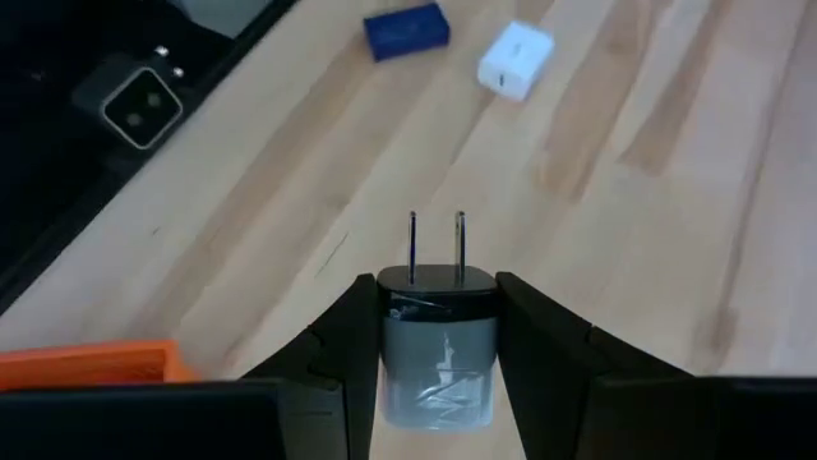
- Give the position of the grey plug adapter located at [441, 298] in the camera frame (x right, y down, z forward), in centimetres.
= (0.8, 1.7, 9.6)
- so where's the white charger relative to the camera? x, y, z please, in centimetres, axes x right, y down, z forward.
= (7.5, -11.6, 29.3)
